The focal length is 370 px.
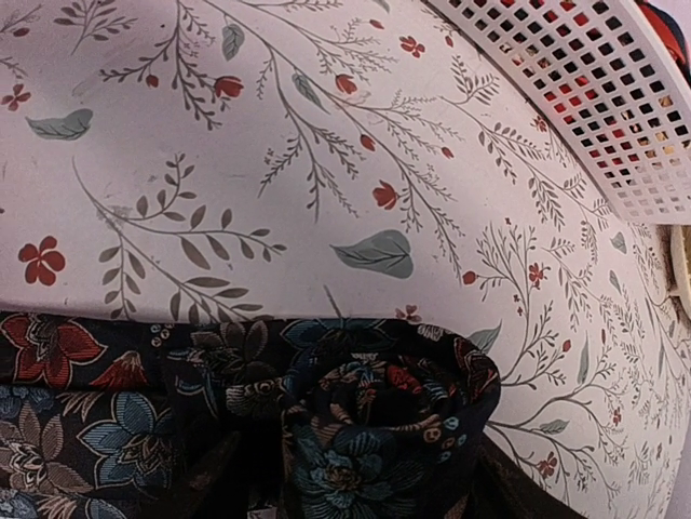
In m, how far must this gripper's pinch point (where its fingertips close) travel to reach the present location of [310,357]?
0.030

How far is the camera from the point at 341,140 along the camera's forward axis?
146 millimetres

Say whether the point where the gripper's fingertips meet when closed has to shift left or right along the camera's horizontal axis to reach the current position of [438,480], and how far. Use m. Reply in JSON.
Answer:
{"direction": "right", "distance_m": 0.018}

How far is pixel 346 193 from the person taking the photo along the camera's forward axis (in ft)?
0.462

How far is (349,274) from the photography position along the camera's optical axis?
134 millimetres

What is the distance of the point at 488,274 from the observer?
16.4 centimetres

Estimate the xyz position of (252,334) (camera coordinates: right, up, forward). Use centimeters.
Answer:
(-3.0, -2.4, 11.1)

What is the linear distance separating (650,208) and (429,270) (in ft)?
0.645

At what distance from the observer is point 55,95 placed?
9.9 cm

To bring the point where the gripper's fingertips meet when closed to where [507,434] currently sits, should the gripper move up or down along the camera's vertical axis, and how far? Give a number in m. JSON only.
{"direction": "down", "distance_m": 0.031}

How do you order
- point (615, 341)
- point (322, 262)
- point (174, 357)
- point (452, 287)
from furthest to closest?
point (615, 341) > point (452, 287) > point (322, 262) > point (174, 357)

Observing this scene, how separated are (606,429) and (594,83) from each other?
0.219m

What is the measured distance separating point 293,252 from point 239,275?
0.81 inches

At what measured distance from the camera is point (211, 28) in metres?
0.132

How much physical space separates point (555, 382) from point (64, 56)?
0.279 meters

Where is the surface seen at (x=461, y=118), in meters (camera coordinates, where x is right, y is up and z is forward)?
(0.061, 0.074, 0.182)

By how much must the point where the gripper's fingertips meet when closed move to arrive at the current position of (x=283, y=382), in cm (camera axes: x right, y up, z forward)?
(-2.0, 1.6, 0.7)

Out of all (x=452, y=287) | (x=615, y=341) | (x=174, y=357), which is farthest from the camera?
(x=615, y=341)

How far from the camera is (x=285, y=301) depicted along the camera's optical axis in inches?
4.78

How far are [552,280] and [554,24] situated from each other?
142 millimetres

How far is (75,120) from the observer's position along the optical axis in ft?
0.332

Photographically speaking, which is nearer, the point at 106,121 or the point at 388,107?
the point at 106,121

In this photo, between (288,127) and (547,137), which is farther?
(547,137)

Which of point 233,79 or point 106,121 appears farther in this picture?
point 233,79

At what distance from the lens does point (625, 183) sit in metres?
0.204

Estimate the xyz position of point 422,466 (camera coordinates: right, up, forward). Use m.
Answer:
(0.016, -0.043, 0.067)

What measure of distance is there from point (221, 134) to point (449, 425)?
118 millimetres
